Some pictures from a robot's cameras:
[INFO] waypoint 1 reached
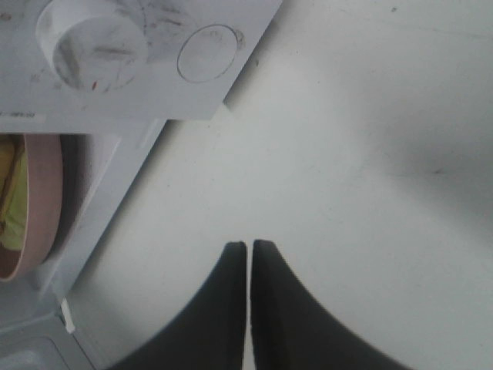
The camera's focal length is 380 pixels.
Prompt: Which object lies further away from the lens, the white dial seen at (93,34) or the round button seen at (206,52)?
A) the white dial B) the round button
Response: B

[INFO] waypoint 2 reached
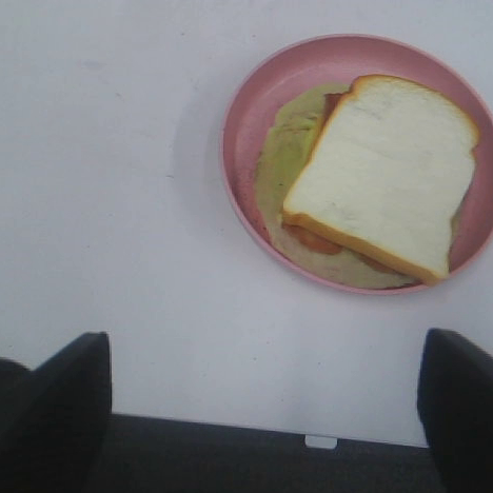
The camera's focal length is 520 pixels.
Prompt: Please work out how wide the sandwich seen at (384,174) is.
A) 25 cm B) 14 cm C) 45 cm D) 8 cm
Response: B

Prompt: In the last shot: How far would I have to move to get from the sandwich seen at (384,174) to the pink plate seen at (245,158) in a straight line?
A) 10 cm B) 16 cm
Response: A

